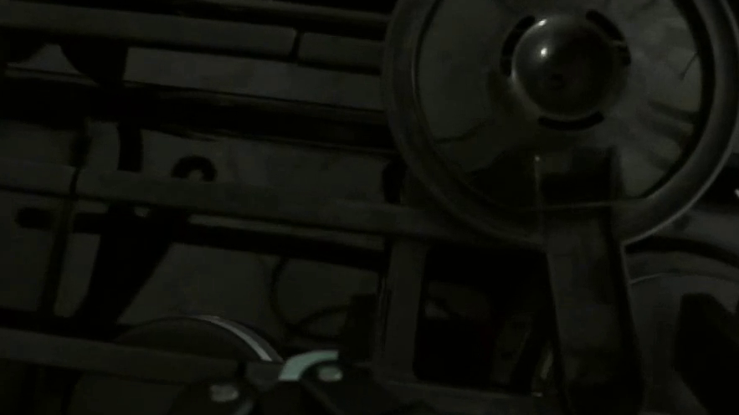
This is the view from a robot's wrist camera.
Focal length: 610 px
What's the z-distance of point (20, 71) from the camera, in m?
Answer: ~0.261m
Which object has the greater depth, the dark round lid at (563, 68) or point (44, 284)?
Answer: point (44, 284)
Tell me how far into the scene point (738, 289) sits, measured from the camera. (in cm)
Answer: ~22.0cm
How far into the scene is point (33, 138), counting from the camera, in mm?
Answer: ~258mm
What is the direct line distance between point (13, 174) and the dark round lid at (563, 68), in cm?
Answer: ~16.9cm
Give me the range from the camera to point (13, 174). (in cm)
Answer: ~19.9cm
